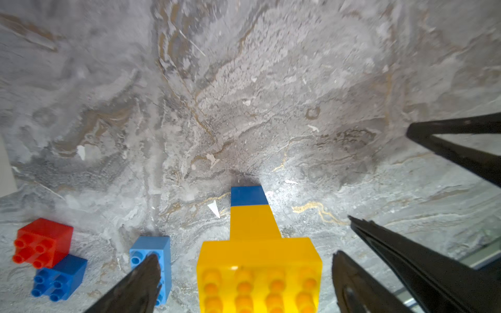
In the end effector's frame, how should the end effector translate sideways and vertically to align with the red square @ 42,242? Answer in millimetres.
Move 184 millimetres left and 46 millimetres down.
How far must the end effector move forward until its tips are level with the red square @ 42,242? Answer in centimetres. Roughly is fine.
5 centimetres from the fingertips.
